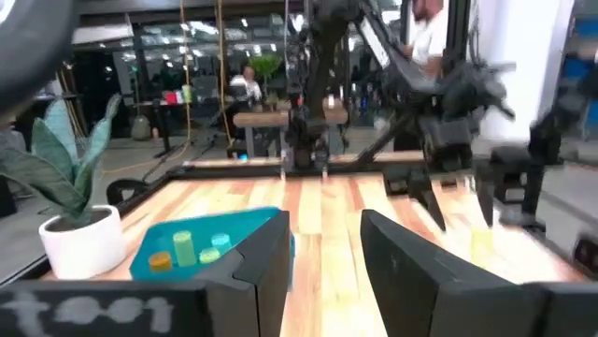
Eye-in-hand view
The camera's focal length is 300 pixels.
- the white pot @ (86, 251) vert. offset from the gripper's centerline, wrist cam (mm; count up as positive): -189
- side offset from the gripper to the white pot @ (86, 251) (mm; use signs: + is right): -308
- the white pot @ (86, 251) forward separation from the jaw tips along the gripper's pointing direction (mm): 253
